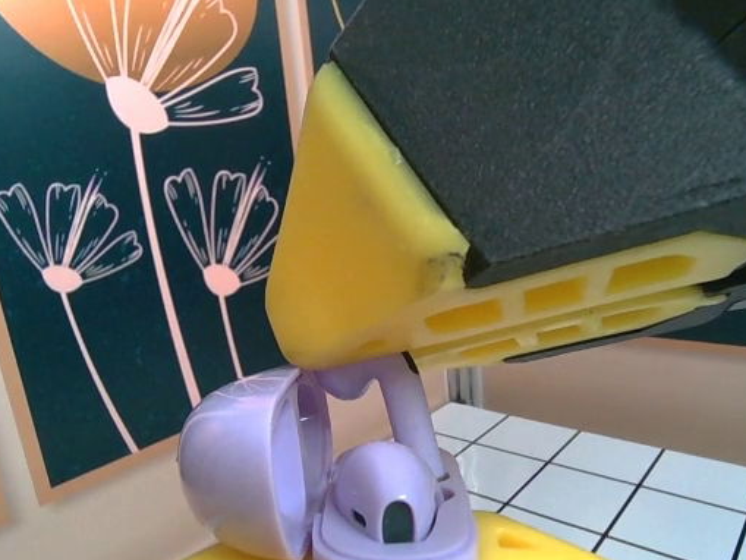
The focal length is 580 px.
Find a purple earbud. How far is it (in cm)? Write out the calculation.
Pixel: (386, 493)
Edge pixels: (333, 492), (438, 492)
Size in pixels = 438 - 333 = 105 px
Real size ≈ 1.3 cm
Depth = focal length * real size / size in pixels = 580 * 1.3 / 105 = 7.2 cm
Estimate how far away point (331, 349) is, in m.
0.082
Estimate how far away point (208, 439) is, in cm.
6.8
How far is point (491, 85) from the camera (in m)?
0.063
